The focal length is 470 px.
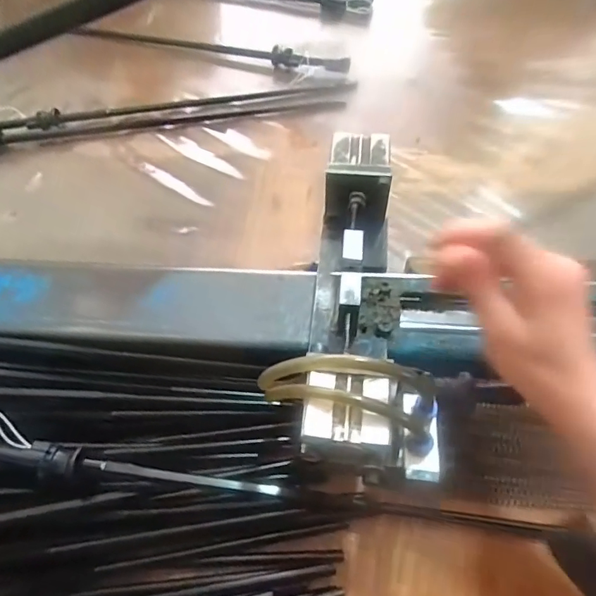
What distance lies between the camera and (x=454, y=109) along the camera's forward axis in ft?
2.293

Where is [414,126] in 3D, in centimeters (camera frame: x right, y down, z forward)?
(16.5, -24.4, 66.9)

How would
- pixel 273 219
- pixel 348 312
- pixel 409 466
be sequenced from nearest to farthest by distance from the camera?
pixel 409 466
pixel 348 312
pixel 273 219

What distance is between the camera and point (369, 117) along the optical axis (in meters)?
0.666

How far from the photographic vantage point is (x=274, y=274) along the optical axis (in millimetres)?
426

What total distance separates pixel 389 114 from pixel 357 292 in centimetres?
43.2

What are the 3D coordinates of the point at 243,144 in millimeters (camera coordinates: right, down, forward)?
(-76, -215, 658)

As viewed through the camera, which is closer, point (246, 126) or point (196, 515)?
point (196, 515)

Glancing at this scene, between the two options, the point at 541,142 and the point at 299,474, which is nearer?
the point at 299,474

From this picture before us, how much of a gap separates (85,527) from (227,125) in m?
0.538

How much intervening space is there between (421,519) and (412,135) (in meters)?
0.496

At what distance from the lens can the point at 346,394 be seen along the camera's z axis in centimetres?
28.5

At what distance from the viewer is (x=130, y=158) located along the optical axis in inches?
25.06

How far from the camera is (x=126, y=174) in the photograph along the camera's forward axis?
25.13 inches

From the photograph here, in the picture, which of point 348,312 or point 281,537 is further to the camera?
point 281,537

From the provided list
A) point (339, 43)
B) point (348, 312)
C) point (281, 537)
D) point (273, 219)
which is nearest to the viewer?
point (348, 312)

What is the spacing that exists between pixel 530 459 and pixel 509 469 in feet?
0.063

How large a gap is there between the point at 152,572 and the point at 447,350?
29.6 centimetres

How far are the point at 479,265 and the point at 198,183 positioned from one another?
437mm

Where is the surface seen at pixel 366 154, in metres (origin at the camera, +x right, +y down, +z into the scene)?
(0.058, -0.123, 0.402)

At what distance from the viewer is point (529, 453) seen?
397mm

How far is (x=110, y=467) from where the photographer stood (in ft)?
1.202

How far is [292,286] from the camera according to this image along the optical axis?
41.7 cm
